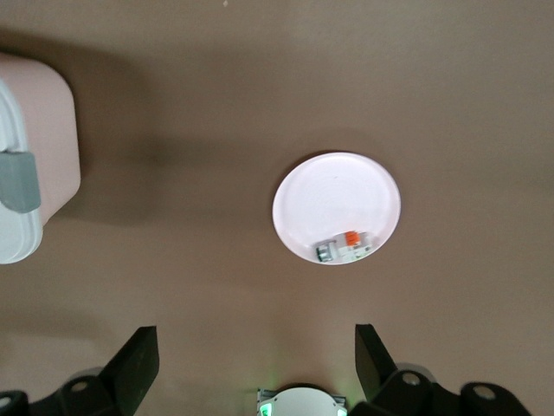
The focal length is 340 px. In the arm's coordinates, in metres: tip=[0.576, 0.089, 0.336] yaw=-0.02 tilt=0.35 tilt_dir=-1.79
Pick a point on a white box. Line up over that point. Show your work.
White box: at (37, 108)
Going straight down, the gripper lands at: (285, 145)
Gap right in the picture ~ -0.266 m
Gap up in the picture ~ 0.067 m
Picture right, in the arm's axes = (cos(yaw), sin(yaw)) = (cos(-0.02), sin(-0.02)) = (1.000, -0.020)
Picture up, in the arm's axes = (-sin(yaw), cos(yaw)) = (0.020, 1.000)
Move = gap right * picture right + gap up * picture up = -0.266 * (1.000, -0.020) + 0.067 * (0.020, 1.000) = (-0.265, 0.072) m
Target = tip + move = (0.576, 0.089) + (-0.265, 0.072) = (0.311, 0.161) m
Length of the move = sqrt((-0.265)**2 + 0.072**2) = 0.275 m
Lined up before moving (within 0.02 m)? 0.275 >= 0.02, so no
